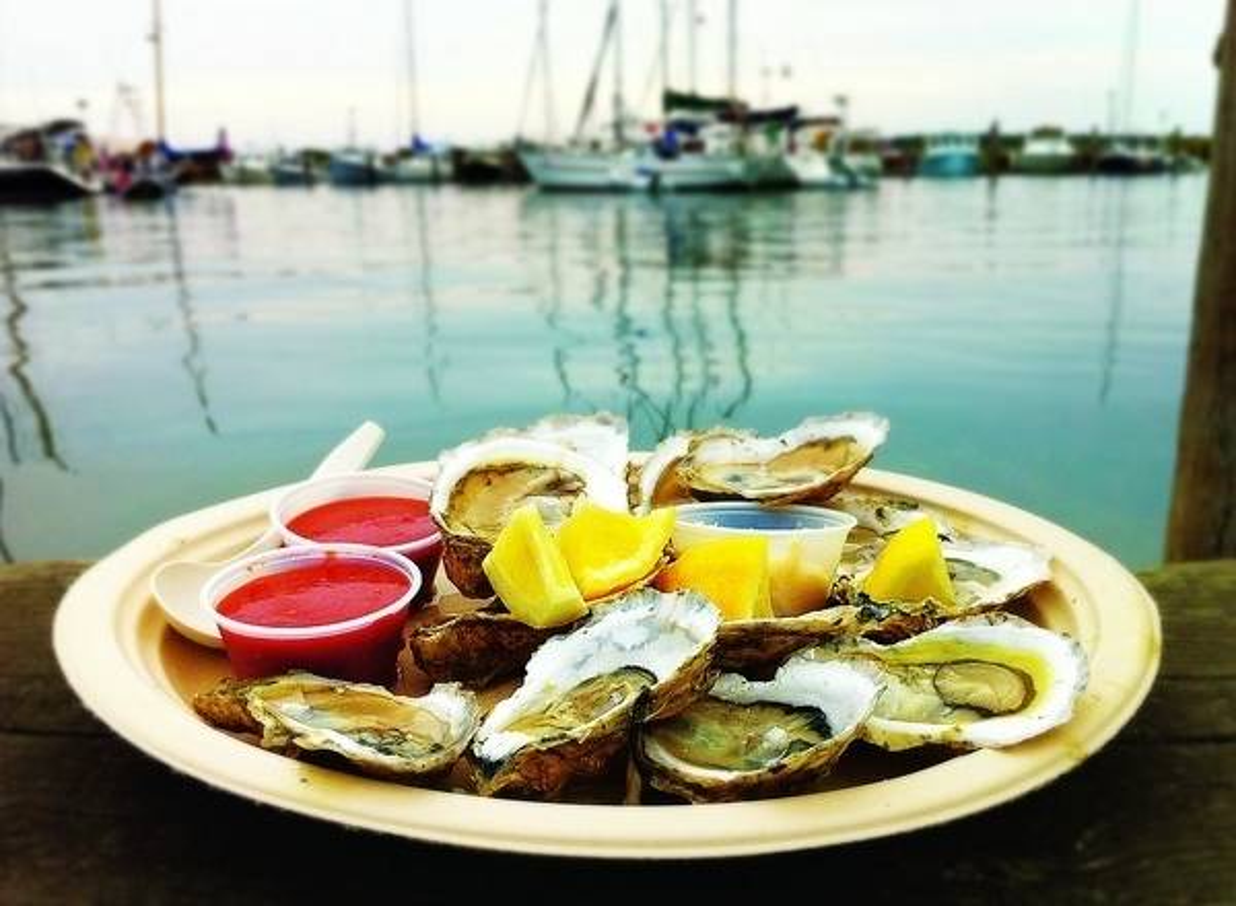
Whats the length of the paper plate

It measures roughly 0.239 m.

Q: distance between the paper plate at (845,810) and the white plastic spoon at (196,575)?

Approximately 0.217 m.

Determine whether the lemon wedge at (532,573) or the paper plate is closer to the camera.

the paper plate

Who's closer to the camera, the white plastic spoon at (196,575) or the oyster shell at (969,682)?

The oyster shell is closest.

